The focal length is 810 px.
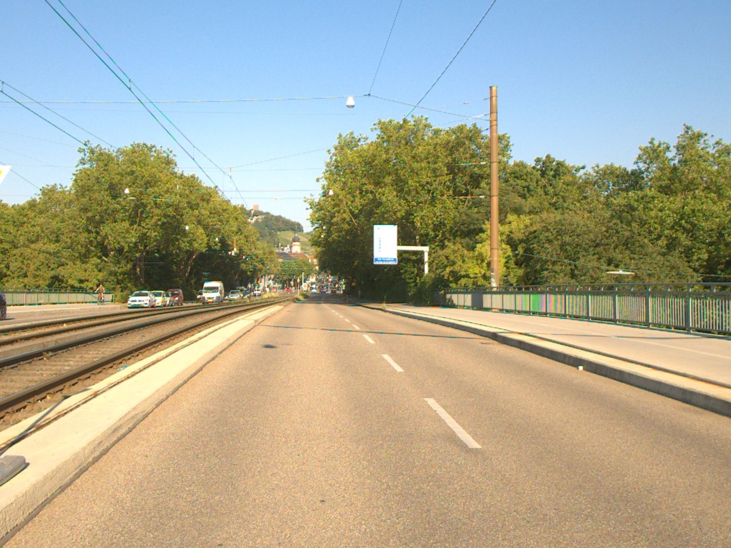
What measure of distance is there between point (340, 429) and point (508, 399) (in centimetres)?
311

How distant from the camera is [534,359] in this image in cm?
1569

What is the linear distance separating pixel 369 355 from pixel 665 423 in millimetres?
7664

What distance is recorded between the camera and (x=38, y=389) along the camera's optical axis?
9214 mm

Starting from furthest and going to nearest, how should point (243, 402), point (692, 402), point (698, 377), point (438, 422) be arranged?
point (698, 377) → point (692, 402) → point (243, 402) → point (438, 422)

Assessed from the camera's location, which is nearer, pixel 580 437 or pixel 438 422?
pixel 580 437

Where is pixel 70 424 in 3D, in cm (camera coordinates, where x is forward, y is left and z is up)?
(699, 257, -125)

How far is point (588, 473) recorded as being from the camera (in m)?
6.37

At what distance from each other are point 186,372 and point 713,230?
5324 cm

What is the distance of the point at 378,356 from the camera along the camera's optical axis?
15545 mm

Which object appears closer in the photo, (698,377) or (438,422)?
(438,422)

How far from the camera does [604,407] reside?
976cm

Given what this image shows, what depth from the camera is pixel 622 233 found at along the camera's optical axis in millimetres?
50075

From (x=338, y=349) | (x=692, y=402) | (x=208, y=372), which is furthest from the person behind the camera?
(x=338, y=349)

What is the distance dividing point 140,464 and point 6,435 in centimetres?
116

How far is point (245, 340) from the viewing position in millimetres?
18966

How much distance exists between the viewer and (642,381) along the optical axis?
12.0 metres

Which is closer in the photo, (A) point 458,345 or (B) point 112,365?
(B) point 112,365

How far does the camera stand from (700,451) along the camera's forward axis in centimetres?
729

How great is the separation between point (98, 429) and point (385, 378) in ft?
19.2

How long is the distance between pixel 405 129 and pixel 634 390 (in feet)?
195

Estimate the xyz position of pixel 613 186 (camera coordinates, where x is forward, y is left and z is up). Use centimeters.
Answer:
(5874, -1766, 596)

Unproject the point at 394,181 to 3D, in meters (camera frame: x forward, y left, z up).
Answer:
(70.39, -2.51, 7.60)
